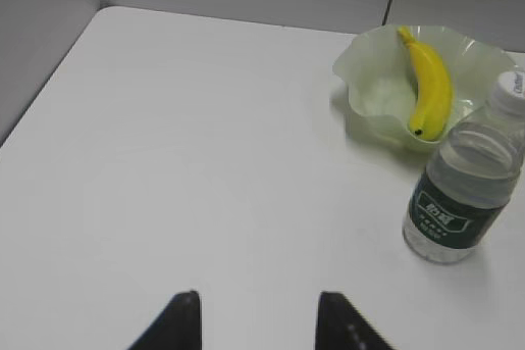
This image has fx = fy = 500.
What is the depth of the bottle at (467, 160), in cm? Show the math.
Real size ≈ 6.0 cm
Endpoints: (441, 143), (512, 190)
Size in pixels = √((512 − 441)² + (190 − 143)²) = 85 px
Depth = focal length × real size ÷ size in pixels = 500 × 6.0 ÷ 85 = 35.3 cm
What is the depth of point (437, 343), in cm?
38.4
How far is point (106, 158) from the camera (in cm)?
50.0
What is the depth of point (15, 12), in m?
0.500
